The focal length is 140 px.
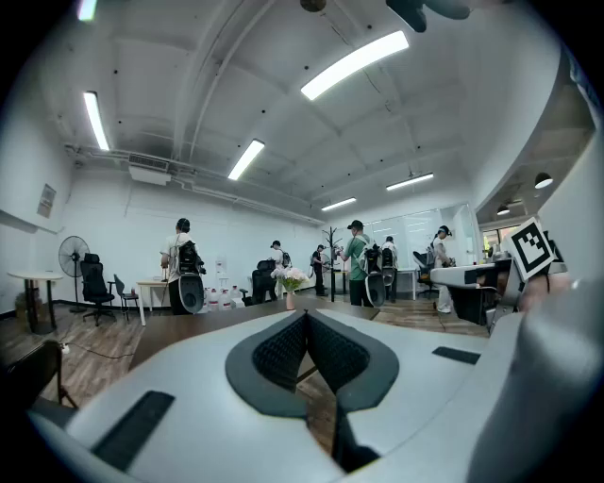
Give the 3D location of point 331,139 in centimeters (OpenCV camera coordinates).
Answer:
(62.9, -226.1, 277.0)

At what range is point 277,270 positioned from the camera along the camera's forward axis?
37.14 inches

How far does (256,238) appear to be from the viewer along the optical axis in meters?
3.988

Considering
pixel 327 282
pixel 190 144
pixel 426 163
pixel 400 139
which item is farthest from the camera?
pixel 327 282

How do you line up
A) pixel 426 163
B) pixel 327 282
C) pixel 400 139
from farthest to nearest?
pixel 327 282
pixel 426 163
pixel 400 139

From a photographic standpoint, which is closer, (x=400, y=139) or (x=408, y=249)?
(x=400, y=139)

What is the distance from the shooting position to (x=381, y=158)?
3.358 metres

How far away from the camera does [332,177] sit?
14.154 ft

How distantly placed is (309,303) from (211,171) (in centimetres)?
292.6

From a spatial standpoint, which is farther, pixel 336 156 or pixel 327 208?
pixel 327 208

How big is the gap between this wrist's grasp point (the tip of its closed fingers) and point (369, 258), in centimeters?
196.6

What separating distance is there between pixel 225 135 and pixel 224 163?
89.7 centimetres

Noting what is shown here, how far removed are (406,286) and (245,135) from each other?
5.545m

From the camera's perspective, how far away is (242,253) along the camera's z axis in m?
3.599

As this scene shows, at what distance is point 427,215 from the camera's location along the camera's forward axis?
3.490 m

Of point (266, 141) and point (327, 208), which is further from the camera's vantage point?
point (327, 208)

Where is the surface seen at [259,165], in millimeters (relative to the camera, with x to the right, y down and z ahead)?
(-1170, -1967, 3420)

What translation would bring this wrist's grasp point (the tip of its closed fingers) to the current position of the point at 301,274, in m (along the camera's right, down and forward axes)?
(-0.021, 0.179, 0.820)

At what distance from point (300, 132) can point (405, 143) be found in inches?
102.32

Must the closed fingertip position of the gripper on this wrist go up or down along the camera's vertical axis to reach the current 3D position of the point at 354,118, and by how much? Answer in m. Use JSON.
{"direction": "up", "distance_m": 2.443}

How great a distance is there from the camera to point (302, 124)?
91.39 inches

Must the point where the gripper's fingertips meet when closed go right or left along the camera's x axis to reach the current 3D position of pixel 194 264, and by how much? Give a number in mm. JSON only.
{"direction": "left", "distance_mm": 1283}

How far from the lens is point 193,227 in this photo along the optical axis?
283.7 centimetres

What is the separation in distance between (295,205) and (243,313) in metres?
4.772

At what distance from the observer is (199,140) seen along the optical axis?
212.9cm

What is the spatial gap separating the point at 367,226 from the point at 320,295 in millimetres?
2862

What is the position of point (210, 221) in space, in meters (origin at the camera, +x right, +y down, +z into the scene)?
(-2.282, -0.466, 3.146)
